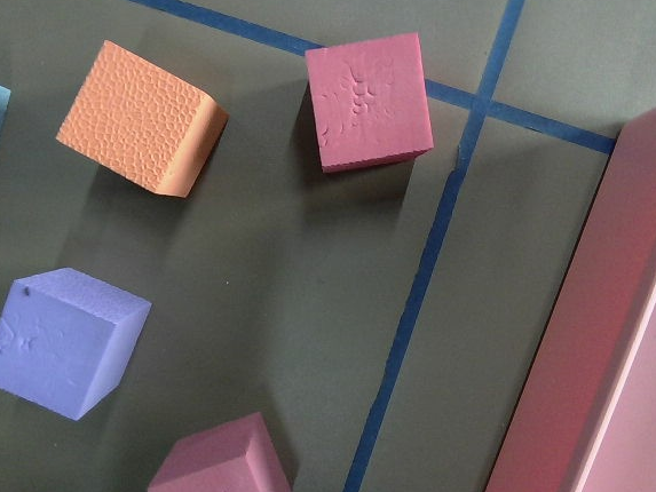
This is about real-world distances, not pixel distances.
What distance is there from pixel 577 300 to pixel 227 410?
22.8 cm

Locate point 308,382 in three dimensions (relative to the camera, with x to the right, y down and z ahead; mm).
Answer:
(-13, 89, 347)

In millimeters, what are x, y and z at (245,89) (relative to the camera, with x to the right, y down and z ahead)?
(-52, -99, 334)

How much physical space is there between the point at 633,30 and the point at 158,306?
1.142 feet

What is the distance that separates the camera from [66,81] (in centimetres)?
33.5

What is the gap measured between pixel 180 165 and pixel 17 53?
14.6 centimetres

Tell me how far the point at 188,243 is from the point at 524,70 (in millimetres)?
240

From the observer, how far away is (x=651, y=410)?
1.124ft

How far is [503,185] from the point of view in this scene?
33.7cm

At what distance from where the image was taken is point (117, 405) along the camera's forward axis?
0.349 metres

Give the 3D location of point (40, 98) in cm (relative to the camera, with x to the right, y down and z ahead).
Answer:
(-18.4, -9.4, 33.6)

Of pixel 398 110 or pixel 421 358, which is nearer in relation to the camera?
pixel 398 110

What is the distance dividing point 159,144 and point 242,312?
0.399 ft

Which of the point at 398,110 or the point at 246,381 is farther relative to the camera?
the point at 246,381

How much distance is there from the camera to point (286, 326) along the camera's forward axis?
344mm

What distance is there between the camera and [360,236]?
1.114ft

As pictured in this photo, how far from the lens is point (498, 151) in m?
0.335

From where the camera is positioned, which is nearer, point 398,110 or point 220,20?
point 398,110

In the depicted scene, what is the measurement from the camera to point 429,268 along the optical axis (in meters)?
0.340

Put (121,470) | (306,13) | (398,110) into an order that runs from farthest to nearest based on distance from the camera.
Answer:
(121,470) > (306,13) > (398,110)

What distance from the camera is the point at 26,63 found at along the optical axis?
334 millimetres

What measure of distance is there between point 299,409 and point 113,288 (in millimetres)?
143

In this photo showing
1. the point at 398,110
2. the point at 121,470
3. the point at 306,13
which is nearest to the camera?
the point at 398,110
